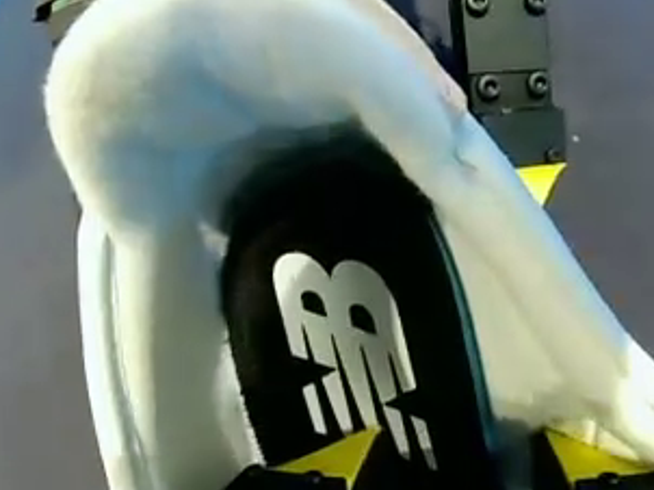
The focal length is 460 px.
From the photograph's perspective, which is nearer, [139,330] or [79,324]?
[139,330]

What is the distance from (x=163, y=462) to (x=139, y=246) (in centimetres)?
3.7

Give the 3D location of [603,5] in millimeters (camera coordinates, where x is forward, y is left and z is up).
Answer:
(159, -116, 112)

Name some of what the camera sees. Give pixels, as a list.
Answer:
- white collar [189,96]
- black insole [341,356]

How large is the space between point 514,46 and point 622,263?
0.301 feet

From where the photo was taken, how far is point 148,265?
0.246 ft

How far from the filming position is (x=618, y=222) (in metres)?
0.136

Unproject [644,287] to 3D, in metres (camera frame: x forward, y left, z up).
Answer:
(0.129, -0.108, -0.015)

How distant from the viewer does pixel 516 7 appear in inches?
3.37

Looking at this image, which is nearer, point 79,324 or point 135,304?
point 135,304

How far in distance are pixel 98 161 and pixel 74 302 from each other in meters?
0.139

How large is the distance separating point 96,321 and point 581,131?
16.2cm

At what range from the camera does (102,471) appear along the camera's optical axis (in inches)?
6.08

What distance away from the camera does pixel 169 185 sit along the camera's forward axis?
74 mm

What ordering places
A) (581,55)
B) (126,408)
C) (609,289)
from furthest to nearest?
1. (581,55)
2. (609,289)
3. (126,408)

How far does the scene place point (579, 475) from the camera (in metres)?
0.069

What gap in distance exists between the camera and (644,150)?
0.140 meters

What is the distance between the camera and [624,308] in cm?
12.9
